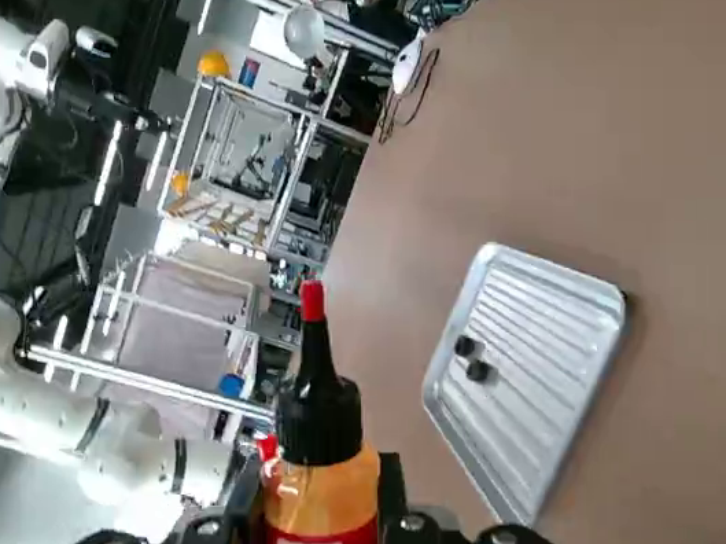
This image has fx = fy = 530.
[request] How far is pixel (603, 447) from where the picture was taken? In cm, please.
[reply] It's 34.6 cm away.
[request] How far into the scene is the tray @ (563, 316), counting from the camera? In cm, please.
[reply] Roughly 42.5 cm from the viewpoint.
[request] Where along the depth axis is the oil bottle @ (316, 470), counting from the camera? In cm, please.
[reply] 12.3 cm or so.
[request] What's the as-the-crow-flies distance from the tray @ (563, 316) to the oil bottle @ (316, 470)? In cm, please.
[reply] Looks like 34.7 cm.
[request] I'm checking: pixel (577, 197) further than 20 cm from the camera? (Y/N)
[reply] Y
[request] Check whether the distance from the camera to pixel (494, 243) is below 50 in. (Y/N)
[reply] Y
